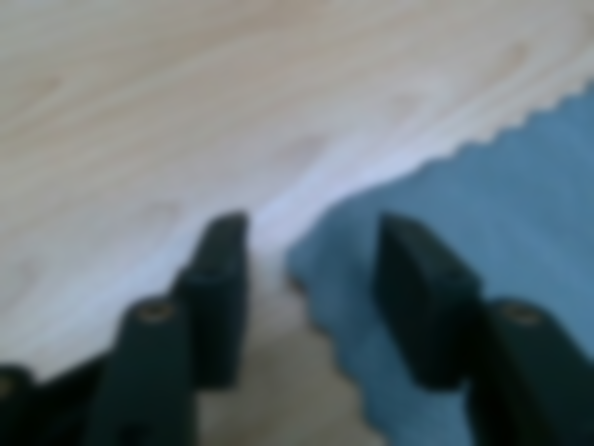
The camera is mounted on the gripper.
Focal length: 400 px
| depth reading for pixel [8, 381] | 5 cm |
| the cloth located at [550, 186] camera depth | 13 cm |
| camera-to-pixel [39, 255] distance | 11 cm |
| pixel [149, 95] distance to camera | 13 cm |
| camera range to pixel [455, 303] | 7 cm |
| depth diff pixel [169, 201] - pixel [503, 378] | 6 cm |
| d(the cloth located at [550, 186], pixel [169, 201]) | 12 cm |
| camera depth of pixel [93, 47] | 14 cm |
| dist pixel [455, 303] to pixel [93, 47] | 14 cm |
